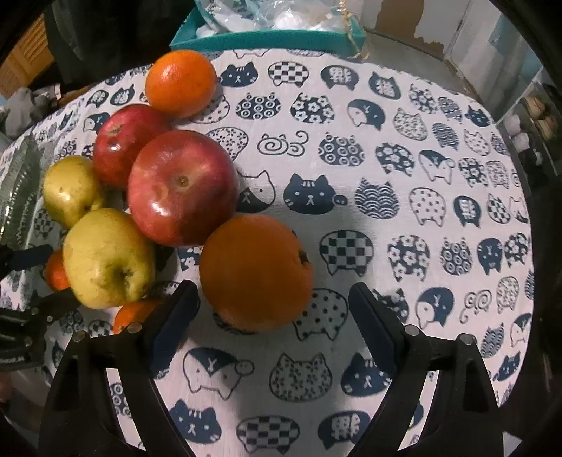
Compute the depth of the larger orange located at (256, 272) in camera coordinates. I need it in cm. 9.2 cm.
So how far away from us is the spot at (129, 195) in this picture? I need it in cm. 10.5 cm.
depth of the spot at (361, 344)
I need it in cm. 12.5 cm.
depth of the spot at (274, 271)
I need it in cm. 9.3 cm.
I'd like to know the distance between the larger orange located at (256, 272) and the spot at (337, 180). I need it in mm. 108 mm.
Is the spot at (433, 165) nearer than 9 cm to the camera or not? Nope.
